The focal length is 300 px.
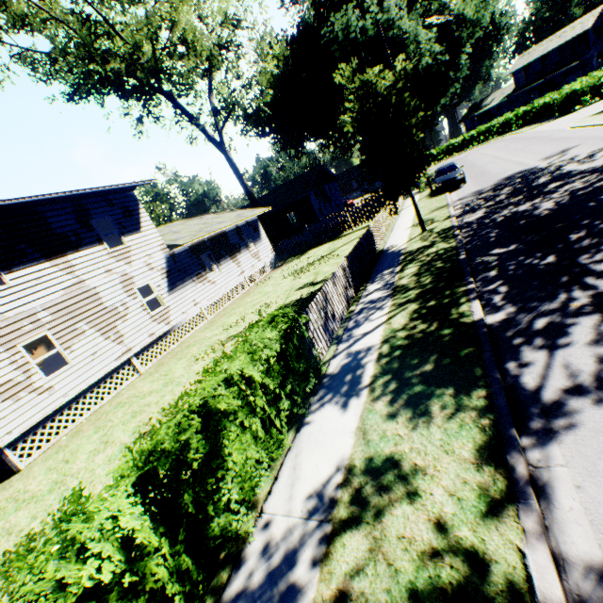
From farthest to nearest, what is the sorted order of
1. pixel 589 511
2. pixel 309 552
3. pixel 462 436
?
pixel 462 436 → pixel 309 552 → pixel 589 511

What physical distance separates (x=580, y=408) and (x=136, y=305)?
51.5 ft

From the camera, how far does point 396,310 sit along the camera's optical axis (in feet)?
26.1

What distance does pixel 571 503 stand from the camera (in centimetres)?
288

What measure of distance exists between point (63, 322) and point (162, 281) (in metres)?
5.02

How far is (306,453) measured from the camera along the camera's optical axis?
4.82 metres

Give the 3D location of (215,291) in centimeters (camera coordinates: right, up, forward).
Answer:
(-545, 63, 1906)

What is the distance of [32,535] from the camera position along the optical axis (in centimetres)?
620

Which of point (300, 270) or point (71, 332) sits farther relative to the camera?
point (300, 270)

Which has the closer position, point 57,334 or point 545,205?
point 545,205

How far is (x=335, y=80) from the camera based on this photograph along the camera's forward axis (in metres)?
12.2

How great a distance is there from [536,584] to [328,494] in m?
2.21

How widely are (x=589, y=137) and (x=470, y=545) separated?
2343 centimetres

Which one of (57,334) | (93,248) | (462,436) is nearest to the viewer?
(462,436)

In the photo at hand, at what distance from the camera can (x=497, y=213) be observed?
11.9 m

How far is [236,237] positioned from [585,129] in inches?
954

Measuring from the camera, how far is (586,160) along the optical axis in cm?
1299

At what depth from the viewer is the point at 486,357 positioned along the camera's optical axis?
16.2ft

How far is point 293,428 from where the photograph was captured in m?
5.51

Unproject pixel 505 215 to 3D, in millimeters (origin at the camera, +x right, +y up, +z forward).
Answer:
(7648, 3232, 11305)

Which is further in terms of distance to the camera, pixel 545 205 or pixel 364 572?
pixel 545 205

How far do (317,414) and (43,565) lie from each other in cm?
389

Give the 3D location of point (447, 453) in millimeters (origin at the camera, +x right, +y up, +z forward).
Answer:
(1816, -1898, 3762)
